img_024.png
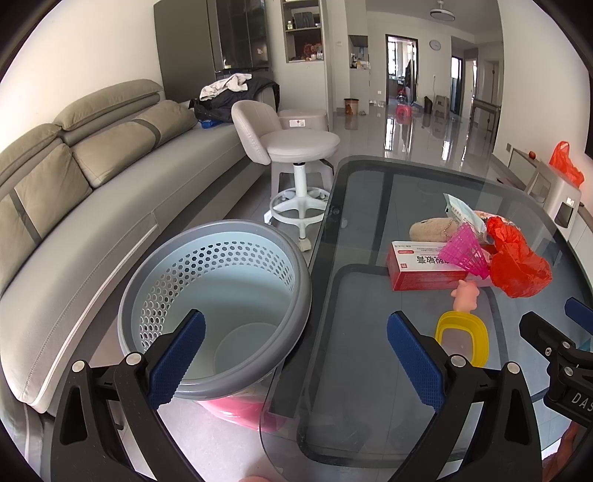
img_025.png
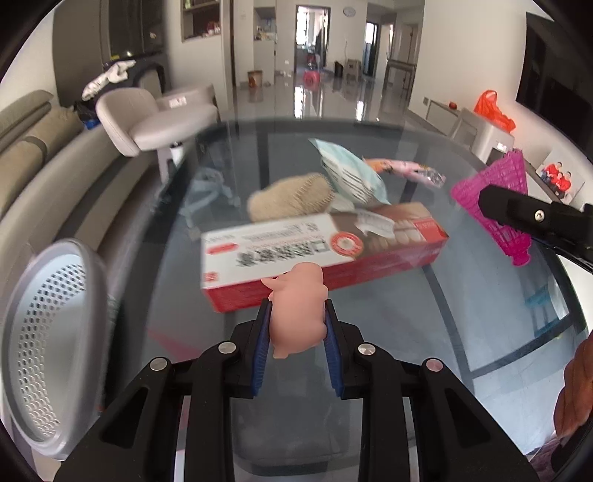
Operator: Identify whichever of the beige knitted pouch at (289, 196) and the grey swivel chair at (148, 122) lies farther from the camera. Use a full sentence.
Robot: Comparing how far the beige knitted pouch at (289, 196) and the grey swivel chair at (148, 122) are from the camera, the farther is the grey swivel chair.
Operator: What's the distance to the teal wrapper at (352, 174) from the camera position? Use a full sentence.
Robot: Along the camera's viewing axis, the teal wrapper at (352, 174) is 21.0 cm out.
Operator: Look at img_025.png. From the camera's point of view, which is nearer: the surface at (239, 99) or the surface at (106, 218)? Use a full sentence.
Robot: Of the surface at (239, 99) and the surface at (106, 218), the camera is closer to the surface at (106, 218).
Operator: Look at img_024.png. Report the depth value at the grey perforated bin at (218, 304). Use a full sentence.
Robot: Measured from the camera, the grey perforated bin at (218, 304) is 41.8 cm away.
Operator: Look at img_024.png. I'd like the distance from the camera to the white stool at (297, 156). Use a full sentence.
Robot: Along the camera's viewing axis, the white stool at (297, 156) is 70.9 cm out.
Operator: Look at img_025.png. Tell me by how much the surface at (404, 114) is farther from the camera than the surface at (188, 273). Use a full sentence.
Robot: Taking the surface at (188, 273) as the reference, the surface at (404, 114) is farther away by 206.2 cm.
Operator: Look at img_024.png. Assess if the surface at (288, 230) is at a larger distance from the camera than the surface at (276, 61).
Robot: no
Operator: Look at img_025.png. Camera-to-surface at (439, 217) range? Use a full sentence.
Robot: From the lens, the surface at (439, 217) is about 26.3 cm away.
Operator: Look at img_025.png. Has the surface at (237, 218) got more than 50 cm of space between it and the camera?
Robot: no
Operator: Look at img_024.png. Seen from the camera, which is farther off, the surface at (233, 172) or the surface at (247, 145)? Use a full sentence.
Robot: Between the surface at (247, 145) and the surface at (233, 172), the one that lies farther from the camera is the surface at (233, 172).
